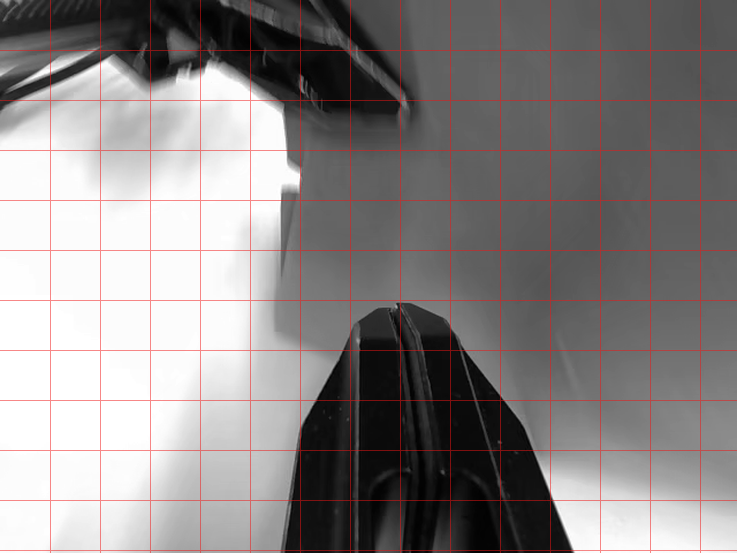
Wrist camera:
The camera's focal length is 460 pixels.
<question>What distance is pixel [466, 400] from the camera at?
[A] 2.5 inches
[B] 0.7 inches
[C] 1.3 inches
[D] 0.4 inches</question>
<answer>A</answer>
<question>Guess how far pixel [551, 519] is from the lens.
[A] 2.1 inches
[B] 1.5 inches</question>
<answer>A</answer>
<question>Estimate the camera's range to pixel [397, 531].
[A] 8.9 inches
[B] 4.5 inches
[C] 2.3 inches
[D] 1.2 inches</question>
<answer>C</answer>
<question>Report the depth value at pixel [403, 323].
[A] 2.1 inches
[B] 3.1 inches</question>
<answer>B</answer>
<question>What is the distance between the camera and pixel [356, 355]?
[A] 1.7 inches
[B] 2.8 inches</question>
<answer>B</answer>
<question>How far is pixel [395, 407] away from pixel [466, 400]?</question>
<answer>0.4 inches</answer>
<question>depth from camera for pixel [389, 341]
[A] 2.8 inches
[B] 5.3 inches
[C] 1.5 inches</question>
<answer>A</answer>
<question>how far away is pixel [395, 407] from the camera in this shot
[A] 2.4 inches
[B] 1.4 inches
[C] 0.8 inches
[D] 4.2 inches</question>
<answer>A</answer>
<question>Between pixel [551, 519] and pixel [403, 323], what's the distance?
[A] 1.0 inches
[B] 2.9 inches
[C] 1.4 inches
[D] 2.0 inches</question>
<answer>C</answer>
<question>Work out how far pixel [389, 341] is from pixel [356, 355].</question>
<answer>0.2 inches</answer>
